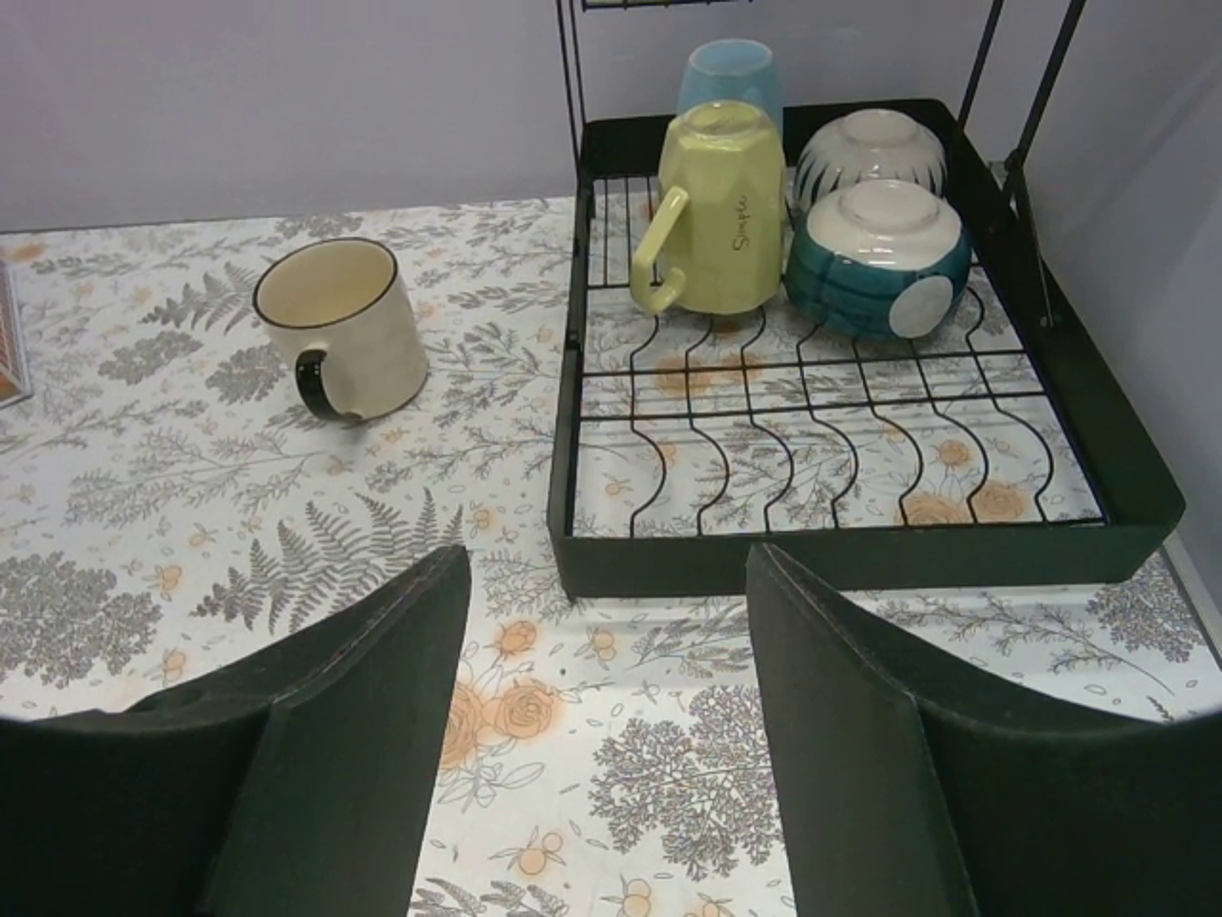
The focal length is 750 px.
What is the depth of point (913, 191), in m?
0.461
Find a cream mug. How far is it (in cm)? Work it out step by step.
Location: (363, 348)
Edges: (312, 244), (369, 416)
Size in pixels = √((369 - 312)² + (416 - 244)²) = 181 px
Real size ≈ 11.6 cm
Distance from the camera = focal length × real size / size in pixels = 750 × 11.6 / 181 = 48.1 cm
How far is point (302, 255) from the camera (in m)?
0.477
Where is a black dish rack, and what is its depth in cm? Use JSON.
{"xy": [1100, 545], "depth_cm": 33.6}
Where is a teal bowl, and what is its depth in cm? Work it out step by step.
Location: (881, 256)
Edges: (795, 242), (966, 276)
Size in pixels = √((966 - 795)² + (276 - 242)²) = 174 px
Real size ≈ 10.4 cm
Distance from the camera = focal length × real size / size in pixels = 750 × 10.4 / 174 = 44.8 cm
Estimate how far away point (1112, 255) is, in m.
0.497
